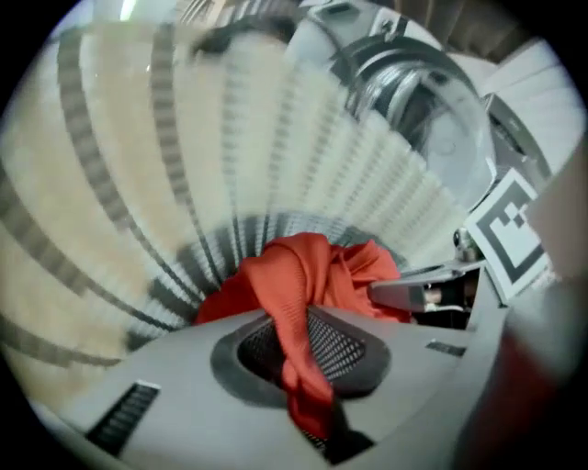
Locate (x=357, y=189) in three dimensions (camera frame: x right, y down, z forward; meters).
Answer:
(0.086, -0.064, 0.170)

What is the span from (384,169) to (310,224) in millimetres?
124

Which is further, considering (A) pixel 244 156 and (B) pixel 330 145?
(B) pixel 330 145

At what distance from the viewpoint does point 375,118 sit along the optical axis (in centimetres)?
10.6

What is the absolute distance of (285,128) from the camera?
90mm

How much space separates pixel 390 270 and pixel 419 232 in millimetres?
106

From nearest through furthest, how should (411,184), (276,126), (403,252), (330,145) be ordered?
(276,126), (330,145), (411,184), (403,252)

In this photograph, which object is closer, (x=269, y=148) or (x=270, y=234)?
(x=269, y=148)

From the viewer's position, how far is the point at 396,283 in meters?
0.109

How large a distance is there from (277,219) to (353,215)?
0.119 meters

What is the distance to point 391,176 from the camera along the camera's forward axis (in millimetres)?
154

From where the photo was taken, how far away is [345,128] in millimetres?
108

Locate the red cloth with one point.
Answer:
(303, 276)

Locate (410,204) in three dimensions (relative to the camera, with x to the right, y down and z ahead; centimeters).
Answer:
(17.7, -5.0, 17.2)

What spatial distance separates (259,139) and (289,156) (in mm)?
32

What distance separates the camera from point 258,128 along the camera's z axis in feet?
0.260

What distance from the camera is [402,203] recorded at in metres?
0.174

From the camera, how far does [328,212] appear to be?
191mm
